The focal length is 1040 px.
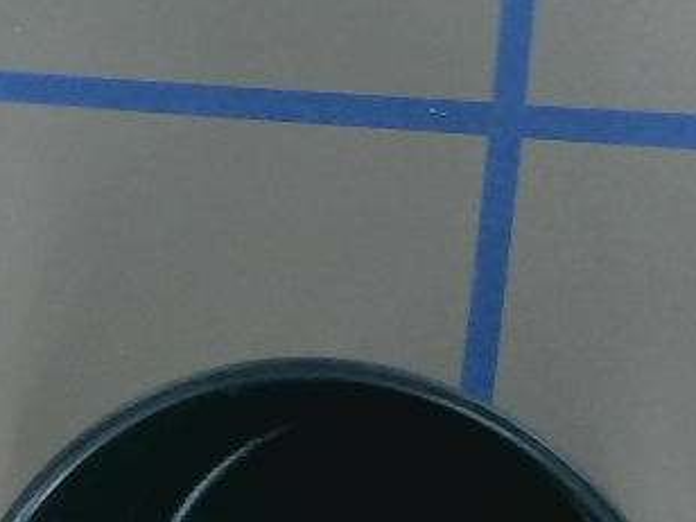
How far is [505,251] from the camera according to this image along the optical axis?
0.310 m

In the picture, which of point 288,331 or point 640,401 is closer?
point 640,401

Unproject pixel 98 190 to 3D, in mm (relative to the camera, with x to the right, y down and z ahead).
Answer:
(-81, -22, 342)

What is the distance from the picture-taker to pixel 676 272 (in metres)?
0.299

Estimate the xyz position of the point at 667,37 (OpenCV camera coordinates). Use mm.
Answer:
(93, -65, 308)

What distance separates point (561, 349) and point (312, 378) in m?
0.103

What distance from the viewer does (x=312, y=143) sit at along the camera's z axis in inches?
12.90

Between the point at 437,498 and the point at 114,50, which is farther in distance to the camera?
the point at 114,50

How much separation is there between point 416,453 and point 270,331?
0.195 feet

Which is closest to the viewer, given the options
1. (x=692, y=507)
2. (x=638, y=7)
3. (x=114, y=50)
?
(x=692, y=507)

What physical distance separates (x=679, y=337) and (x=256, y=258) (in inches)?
5.09

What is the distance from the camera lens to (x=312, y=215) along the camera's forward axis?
32.5 centimetres

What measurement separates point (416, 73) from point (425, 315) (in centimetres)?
7.4

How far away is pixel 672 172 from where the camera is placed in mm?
302

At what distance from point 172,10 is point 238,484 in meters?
0.153

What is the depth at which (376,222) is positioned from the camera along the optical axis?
32.0 centimetres

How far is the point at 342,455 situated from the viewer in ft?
1.019

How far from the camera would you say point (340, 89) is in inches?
12.90

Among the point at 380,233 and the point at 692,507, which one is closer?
the point at 692,507

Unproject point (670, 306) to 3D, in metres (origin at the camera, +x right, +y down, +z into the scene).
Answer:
(0.093, 0.013, 0.298)

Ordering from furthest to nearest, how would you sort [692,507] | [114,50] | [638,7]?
1. [114,50]
2. [638,7]
3. [692,507]

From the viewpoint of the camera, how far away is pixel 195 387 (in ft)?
0.761

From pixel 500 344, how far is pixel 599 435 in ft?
0.128
